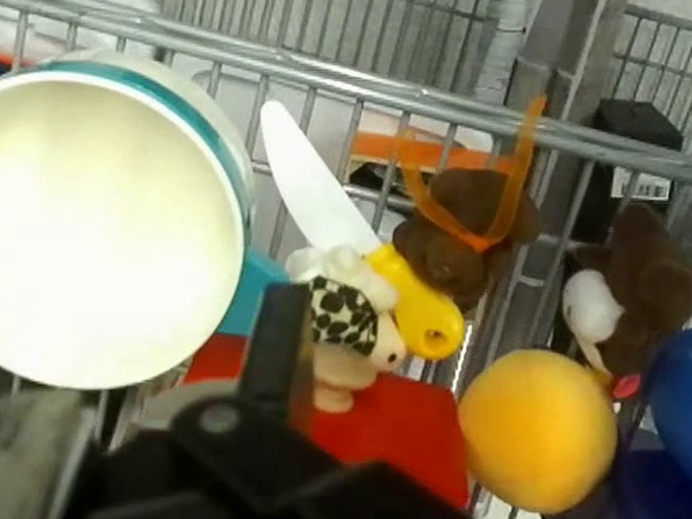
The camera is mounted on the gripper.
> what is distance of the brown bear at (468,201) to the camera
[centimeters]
~40.1 centimeters
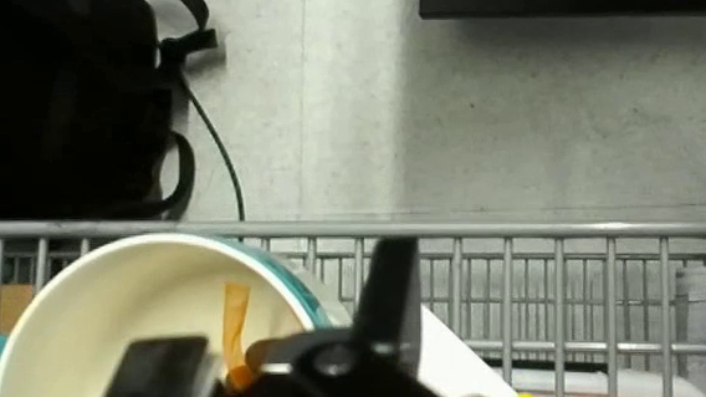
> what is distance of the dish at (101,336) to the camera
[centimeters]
~38.2 centimeters
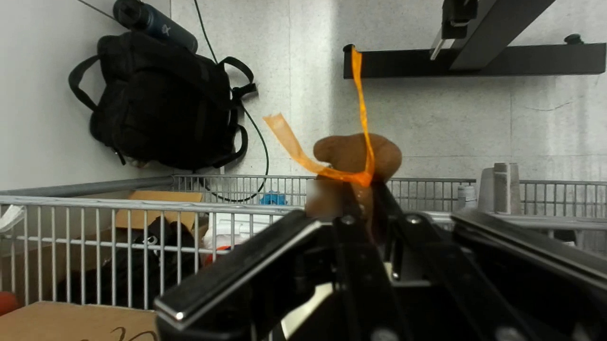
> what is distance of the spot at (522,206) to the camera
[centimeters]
~83.8 centimeters
